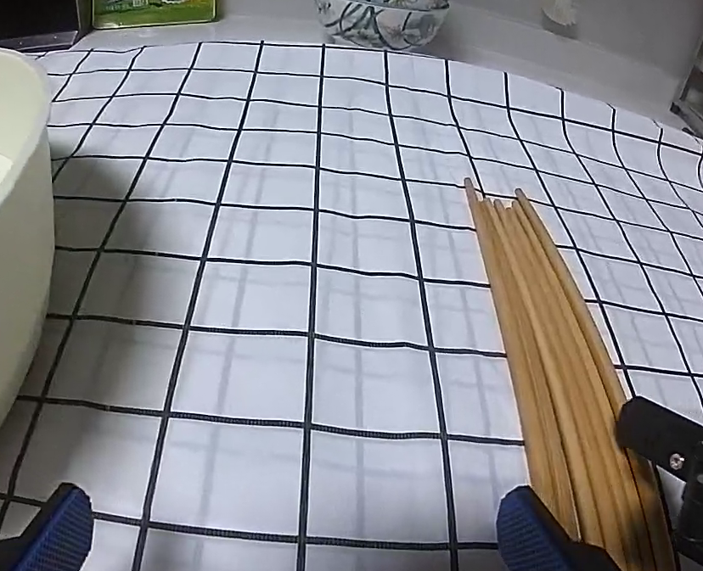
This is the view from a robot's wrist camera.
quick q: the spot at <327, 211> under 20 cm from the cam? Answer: no
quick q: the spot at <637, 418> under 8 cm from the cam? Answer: no
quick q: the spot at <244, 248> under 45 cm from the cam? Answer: yes
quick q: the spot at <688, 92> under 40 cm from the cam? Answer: no
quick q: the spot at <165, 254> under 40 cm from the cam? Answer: yes
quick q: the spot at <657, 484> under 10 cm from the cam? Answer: no
